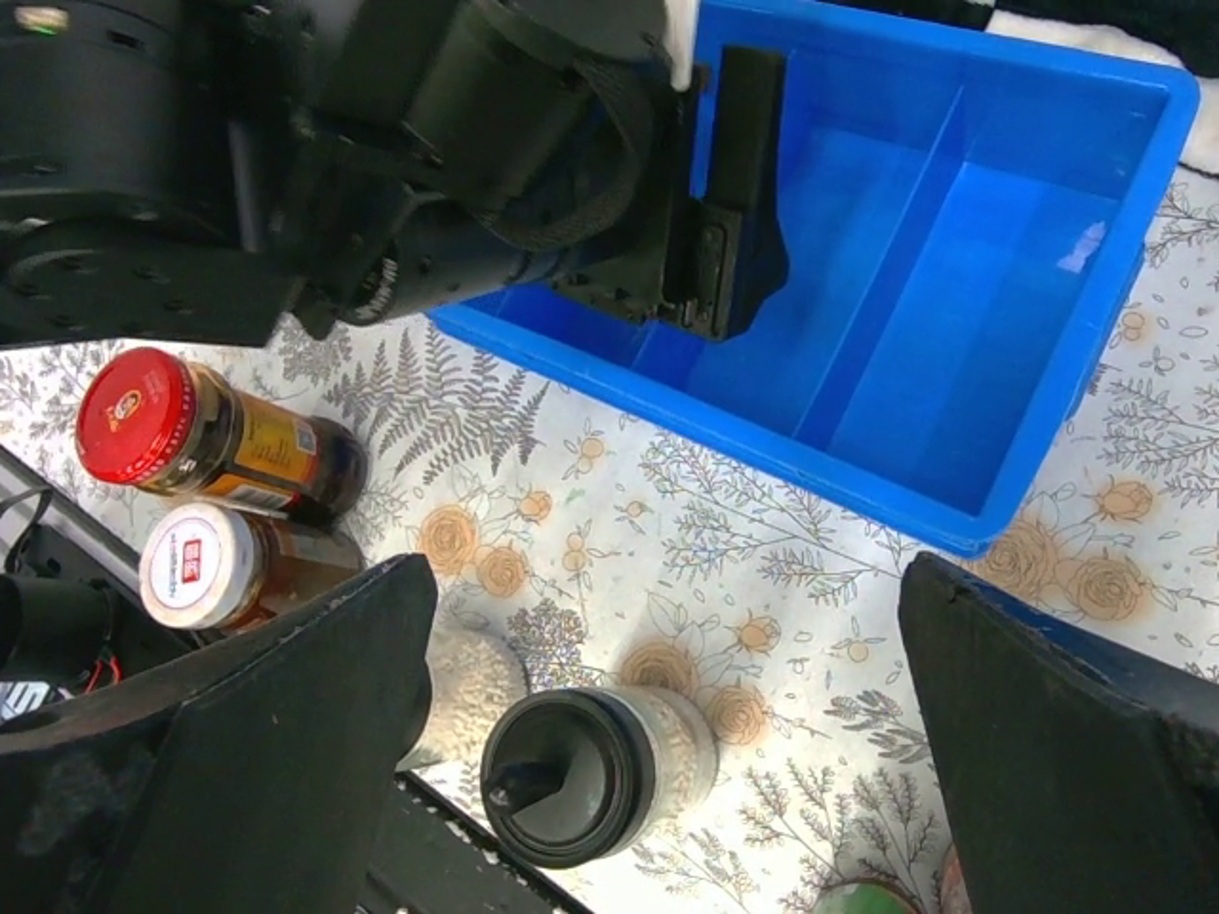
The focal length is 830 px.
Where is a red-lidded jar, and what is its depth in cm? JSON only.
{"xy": [179, 437], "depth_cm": 36.9}
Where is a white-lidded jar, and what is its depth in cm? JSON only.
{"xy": [235, 566], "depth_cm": 38.7}
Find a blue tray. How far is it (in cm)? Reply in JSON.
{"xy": [981, 147], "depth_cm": 39.3}
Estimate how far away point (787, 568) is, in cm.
39.6
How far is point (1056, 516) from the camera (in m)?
0.363
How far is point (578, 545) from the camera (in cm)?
43.6
